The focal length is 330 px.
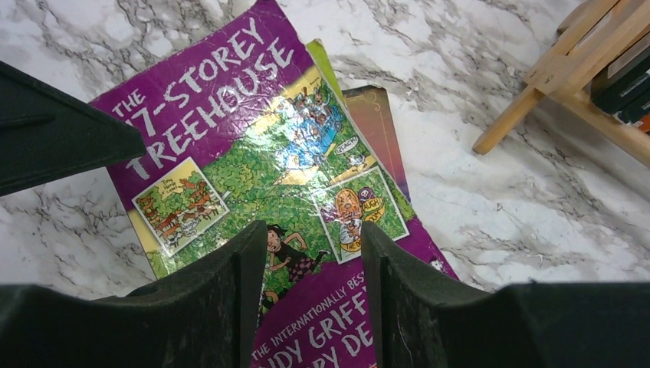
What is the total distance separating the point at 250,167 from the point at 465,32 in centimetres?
30.5

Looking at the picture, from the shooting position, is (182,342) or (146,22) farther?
(146,22)

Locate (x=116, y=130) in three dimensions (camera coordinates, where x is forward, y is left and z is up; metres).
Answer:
(0.146, 0.093, 0.025)

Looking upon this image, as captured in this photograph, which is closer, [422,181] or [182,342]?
[182,342]

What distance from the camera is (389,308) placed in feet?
0.273

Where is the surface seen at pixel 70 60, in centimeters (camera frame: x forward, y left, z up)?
(30.4, 23.8, 11.6)

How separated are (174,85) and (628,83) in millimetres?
281

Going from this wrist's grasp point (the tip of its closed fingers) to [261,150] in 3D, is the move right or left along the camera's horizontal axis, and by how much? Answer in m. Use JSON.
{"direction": "left", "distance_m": 0.028}

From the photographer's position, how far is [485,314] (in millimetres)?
41

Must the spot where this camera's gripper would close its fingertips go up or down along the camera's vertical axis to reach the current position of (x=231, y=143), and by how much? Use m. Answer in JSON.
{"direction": "up", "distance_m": 0.041}

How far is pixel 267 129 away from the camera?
0.178m

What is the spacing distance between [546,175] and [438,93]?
133mm

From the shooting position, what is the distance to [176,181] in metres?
0.175

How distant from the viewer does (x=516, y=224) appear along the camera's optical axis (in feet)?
1.009

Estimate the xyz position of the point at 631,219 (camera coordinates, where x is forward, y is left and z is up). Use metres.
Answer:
(0.320, -0.296, -0.033)

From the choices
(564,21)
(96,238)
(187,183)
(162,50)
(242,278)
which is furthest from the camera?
(564,21)

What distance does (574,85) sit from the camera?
21.2 cm

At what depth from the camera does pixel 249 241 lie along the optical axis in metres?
0.115

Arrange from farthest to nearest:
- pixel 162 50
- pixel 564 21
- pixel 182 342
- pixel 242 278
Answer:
1. pixel 564 21
2. pixel 162 50
3. pixel 242 278
4. pixel 182 342

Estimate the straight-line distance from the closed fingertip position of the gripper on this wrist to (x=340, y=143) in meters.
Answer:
0.049

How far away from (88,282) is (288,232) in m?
0.200

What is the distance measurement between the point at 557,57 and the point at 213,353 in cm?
31.6

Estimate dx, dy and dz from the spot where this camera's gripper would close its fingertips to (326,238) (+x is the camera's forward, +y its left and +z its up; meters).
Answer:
(0.017, -0.007, -0.008)

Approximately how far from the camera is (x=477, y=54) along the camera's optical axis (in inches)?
13.79

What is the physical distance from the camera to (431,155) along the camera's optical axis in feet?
1.038

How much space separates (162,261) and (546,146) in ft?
1.161
